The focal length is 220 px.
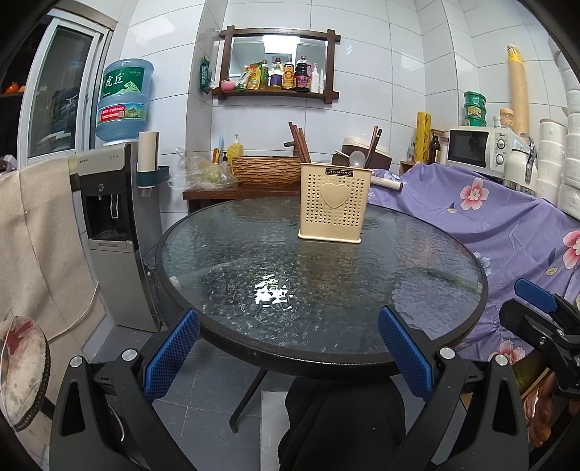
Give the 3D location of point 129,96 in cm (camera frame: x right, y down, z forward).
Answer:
(-66.9, -61.5, 59.0)

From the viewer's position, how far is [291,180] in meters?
1.018

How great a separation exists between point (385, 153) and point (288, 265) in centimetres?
111.5

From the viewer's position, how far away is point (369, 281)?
1.074 ft

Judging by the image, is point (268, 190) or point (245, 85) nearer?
point (268, 190)

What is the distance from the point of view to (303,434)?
0.705 feet

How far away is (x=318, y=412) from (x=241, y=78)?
1.480 metres

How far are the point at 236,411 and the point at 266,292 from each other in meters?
0.632

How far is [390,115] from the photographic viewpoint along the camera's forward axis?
1.227m

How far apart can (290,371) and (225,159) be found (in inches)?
49.67

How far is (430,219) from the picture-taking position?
788 millimetres

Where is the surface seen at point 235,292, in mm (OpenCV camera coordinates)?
(-73, 65, 287)

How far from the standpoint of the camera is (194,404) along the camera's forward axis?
663 mm

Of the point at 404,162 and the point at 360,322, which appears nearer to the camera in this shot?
the point at 360,322

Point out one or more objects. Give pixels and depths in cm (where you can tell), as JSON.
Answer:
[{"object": "microwave", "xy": [479, 147]}, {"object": "cream perforated utensil holder", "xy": [334, 202], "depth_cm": 42.6}, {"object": "spoon", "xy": [357, 158]}, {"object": "purple flowered cloth", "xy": [489, 225]}, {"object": "round glass table", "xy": [254, 254]}, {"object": "water dispenser", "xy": [116, 225]}]

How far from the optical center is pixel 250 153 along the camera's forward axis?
1.304 metres

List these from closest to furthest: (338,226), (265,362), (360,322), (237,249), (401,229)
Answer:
1. (265,362)
2. (360,322)
3. (237,249)
4. (338,226)
5. (401,229)

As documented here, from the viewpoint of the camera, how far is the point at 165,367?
0.067 meters
